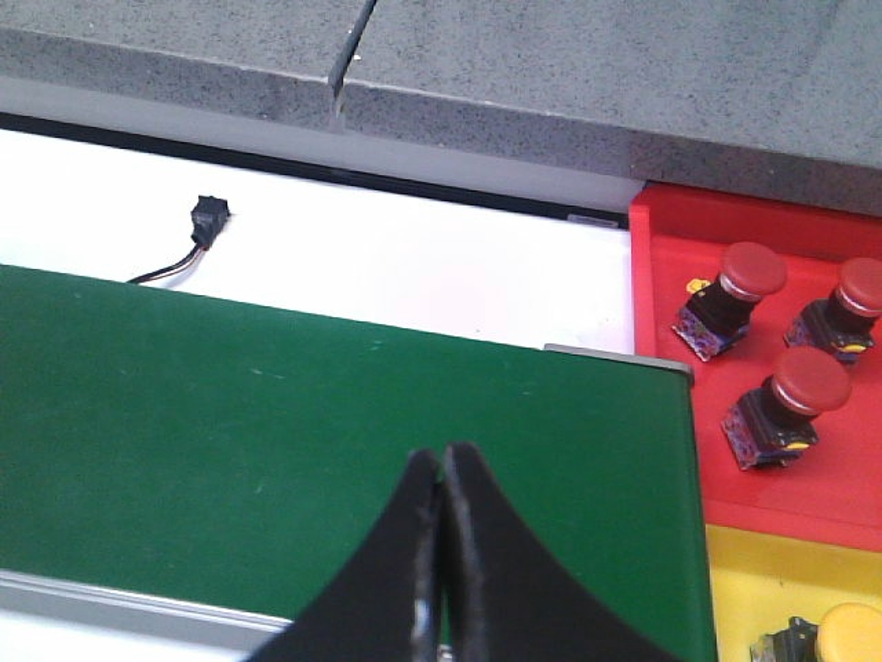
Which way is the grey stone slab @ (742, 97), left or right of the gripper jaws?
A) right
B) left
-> A) right
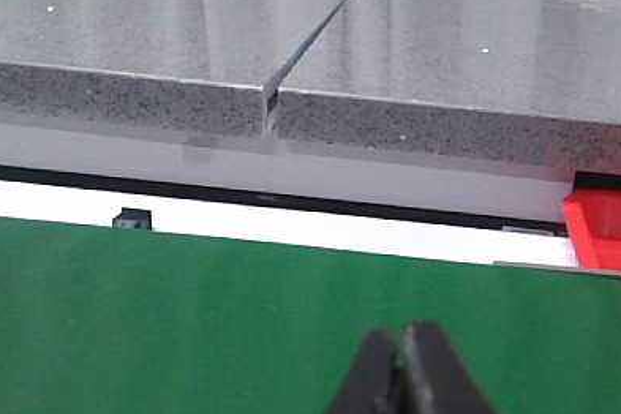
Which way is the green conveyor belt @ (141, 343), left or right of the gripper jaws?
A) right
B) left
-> B) left
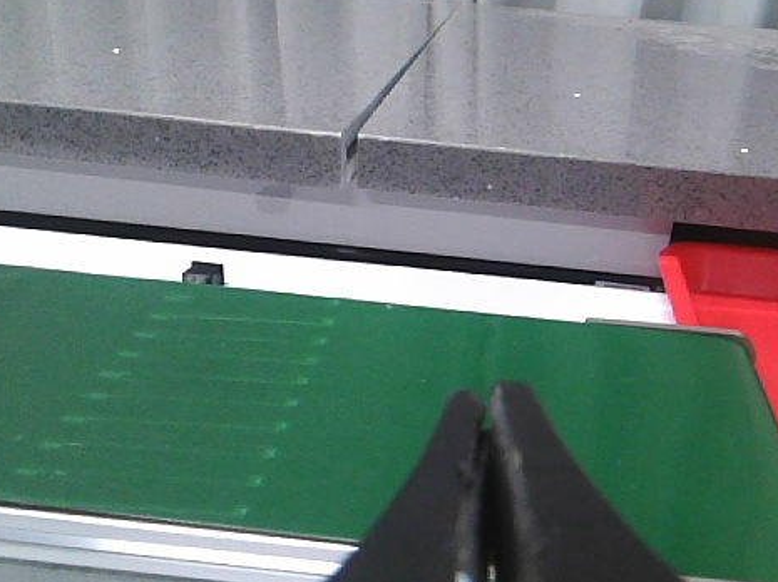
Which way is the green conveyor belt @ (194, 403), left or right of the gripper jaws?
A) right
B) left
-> B) left
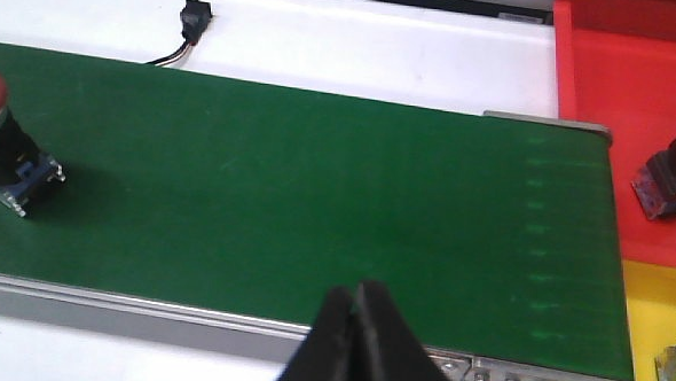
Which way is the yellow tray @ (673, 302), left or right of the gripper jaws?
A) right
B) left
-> A) right
